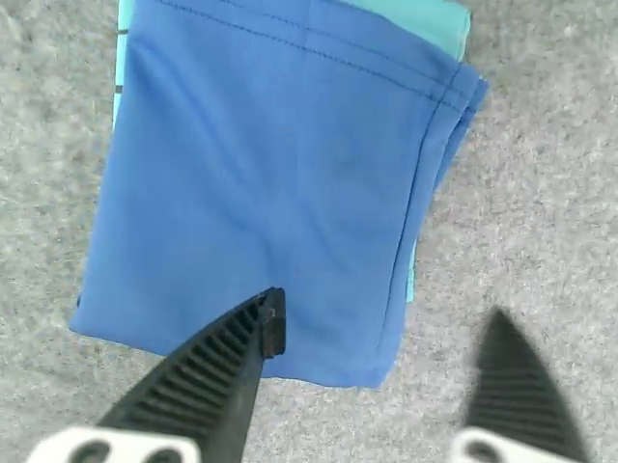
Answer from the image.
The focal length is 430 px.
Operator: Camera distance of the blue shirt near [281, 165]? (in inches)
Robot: About 7.1 inches from the camera.
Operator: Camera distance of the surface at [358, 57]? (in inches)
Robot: About 6.7 inches from the camera.
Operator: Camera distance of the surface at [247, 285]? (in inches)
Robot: About 7.3 inches from the camera.
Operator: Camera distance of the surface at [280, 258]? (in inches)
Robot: About 7.4 inches from the camera.
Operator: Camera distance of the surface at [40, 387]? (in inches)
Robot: About 9.2 inches from the camera.
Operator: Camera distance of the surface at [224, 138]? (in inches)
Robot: About 6.9 inches from the camera.
